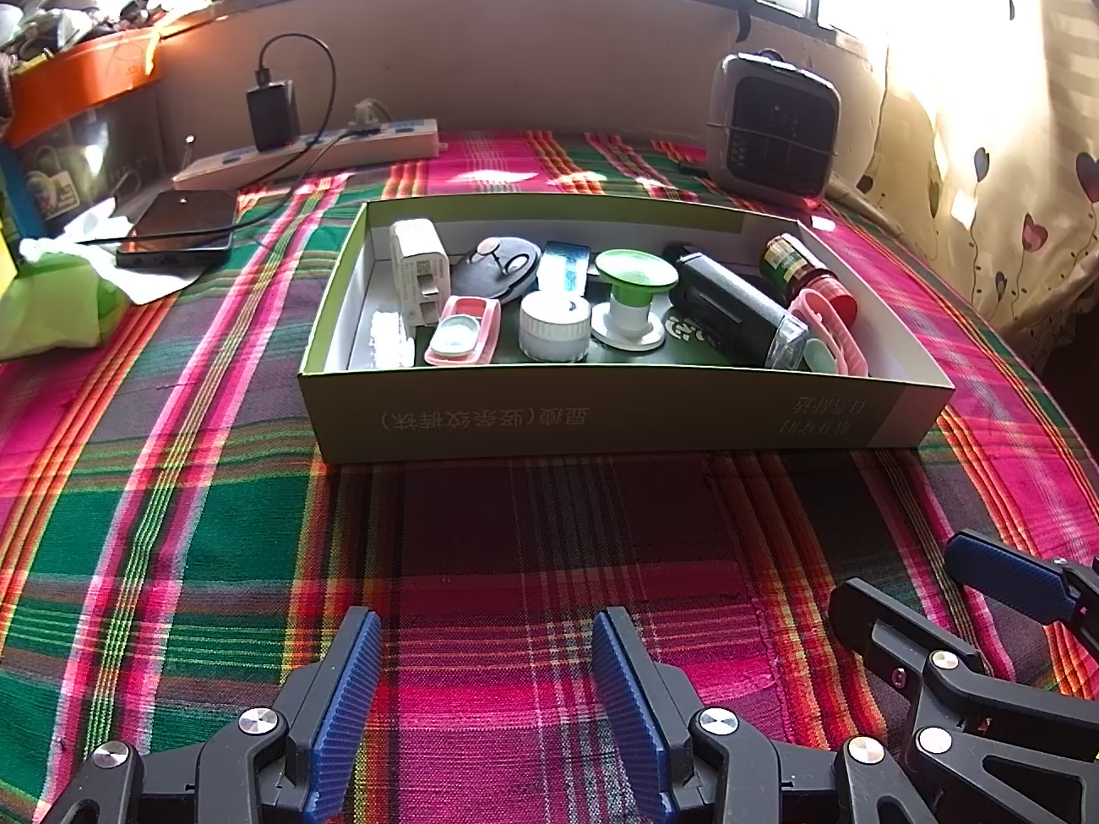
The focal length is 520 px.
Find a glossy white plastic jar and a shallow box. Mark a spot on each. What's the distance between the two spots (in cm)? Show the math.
Glossy white plastic jar: at (555, 325), depth ≈ 17.6 cm
Shallow box: at (612, 421), depth ≈ 15.0 cm
Gap in the image plane ≈ 4.0 cm
Depth gap = 17.6 - 15.0 = 2.6 cm
Straight-line distance = √(gap in the image plane² + depth gap²) = √(4.0² + 2.6²) = 4.8 cm
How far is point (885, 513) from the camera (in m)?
0.148
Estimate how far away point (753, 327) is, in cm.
17.7
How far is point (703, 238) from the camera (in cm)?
24.1
